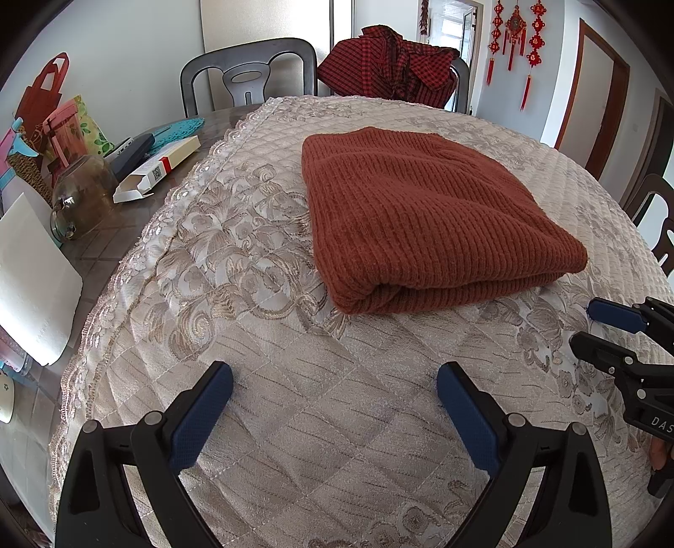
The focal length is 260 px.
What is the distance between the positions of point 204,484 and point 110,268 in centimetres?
18.6

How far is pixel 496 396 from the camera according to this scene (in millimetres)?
103

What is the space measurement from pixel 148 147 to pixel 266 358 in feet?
1.48

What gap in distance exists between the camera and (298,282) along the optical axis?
0.477 ft

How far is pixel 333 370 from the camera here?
0.12m

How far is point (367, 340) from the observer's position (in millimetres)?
124

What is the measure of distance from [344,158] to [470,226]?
3.46 inches

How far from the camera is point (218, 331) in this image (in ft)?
0.41

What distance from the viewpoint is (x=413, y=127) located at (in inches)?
12.88

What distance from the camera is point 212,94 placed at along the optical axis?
2.647 ft

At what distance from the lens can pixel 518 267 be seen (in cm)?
11.2

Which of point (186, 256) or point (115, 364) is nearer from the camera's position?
point (115, 364)

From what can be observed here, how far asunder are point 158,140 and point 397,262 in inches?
20.90

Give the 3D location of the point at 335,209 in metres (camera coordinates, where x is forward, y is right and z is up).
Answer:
(0.125, 0.001, 0.040)

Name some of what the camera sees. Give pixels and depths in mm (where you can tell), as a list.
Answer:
- white box (156, 169): 227 mm
- rust-brown ribbed knit sweater (421, 211): 111 mm
- quilted beige table cover (295, 380): 112 mm
- red checked garment (392, 63)
- glass jar (84, 194)

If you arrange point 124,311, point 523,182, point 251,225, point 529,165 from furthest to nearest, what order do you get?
1. point 529,165
2. point 523,182
3. point 251,225
4. point 124,311

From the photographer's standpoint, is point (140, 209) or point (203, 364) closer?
point (203, 364)

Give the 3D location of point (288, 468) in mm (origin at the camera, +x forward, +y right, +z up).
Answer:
(87, -18, -73)
